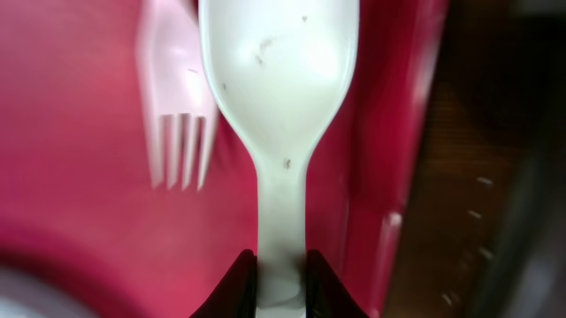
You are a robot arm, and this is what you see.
Check whether the distance from the camera to the blurred white fork at (177, 115) exceeds 6 cm.
[A] Yes
[B] No
Answer: A
Give me the depth of point (168, 199).
[A] 7 cm
[B] 12 cm
[C] 21 cm
[D] 4 cm
Answer: B
is point (356, 95) nearer to camera compared to point (494, 266)
[A] No
[B] Yes
Answer: B
Which is the far one, point (34, 246) or point (53, 26)?
[A] point (34, 246)
[B] point (53, 26)
Answer: A
What's the camera's distance to point (493, 58)?
[A] 17 cm
[B] 10 cm
Answer: B
Is point (562, 166) more than 8.2 cm from where the picture was taken?
[A] No
[B] Yes
Answer: B
